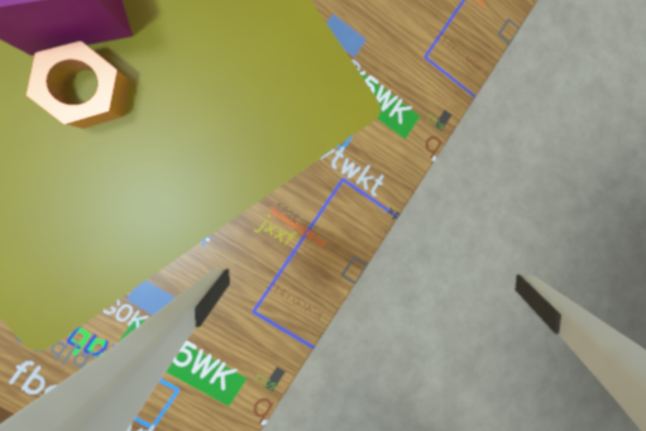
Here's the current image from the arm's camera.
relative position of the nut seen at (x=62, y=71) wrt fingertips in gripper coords 6.5 in to the left, 3.3 in up, 3.2 in forward
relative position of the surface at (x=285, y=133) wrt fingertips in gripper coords 2.0 in to the left, 1.9 in up, 4.2 in forward
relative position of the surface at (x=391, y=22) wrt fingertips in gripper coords 0.7 in to the right, 4.8 in up, 5.3 in forward
